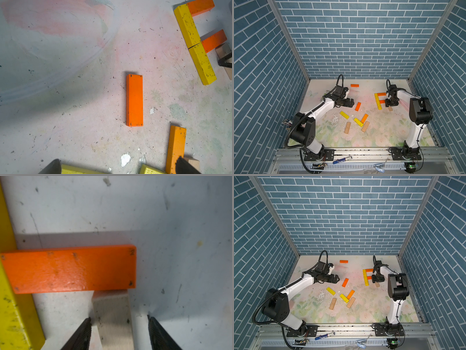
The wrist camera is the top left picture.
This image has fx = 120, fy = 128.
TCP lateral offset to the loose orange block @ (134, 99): right 0.029 m
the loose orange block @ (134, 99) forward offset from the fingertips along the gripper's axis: 0.121 m
